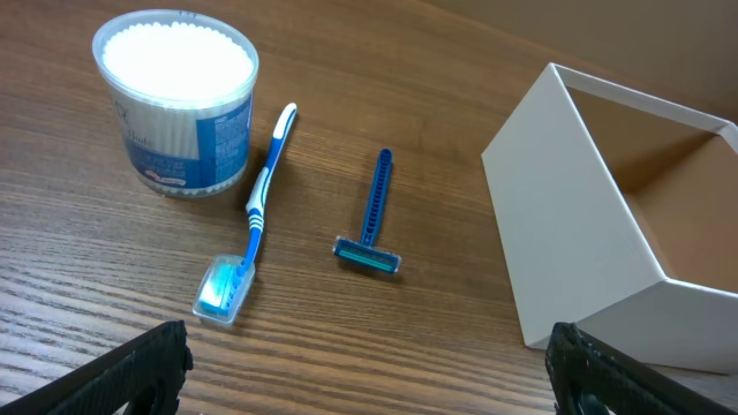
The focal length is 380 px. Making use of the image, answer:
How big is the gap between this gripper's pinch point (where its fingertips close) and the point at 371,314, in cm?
13.8

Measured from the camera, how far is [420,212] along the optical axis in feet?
0.961

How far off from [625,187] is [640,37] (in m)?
0.338

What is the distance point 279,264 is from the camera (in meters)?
0.231

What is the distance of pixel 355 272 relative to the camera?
0.799 ft

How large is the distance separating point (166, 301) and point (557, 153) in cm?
25.6

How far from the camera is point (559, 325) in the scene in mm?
91

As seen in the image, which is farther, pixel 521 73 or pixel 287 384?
pixel 521 73

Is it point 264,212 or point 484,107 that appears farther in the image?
point 484,107

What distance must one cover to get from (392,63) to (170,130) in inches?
11.06

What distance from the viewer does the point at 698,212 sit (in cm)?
32.4

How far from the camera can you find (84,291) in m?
0.189

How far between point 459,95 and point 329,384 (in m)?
0.333

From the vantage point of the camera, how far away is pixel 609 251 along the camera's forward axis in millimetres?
195

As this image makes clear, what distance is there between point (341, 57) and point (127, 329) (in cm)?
31.4

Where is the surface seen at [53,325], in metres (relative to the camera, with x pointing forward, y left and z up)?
(0.176, 0.151, -0.056)

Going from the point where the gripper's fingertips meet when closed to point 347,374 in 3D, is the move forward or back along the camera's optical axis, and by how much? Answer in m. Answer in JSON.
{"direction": "forward", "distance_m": 0.109}

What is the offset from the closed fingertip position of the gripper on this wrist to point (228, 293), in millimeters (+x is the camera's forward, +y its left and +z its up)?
(101, 74, -11)

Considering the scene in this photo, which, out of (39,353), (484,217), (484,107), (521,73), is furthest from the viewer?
(521,73)

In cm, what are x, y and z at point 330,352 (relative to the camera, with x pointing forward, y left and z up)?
(20.9, 2.2, -8.0)

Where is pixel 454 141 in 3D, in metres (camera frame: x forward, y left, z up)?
(0.362, -0.082, 0.065)

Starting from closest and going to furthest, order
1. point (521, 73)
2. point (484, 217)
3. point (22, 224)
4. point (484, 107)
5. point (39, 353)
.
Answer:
point (39, 353) → point (22, 224) → point (484, 217) → point (484, 107) → point (521, 73)

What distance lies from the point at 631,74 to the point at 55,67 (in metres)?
0.756

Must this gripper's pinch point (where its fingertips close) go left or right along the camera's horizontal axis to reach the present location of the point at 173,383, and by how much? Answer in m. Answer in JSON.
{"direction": "left", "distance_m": 0.046}

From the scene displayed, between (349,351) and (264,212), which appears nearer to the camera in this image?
(349,351)

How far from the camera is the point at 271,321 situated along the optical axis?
0.209 meters

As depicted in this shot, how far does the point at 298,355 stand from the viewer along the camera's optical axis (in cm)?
20.2
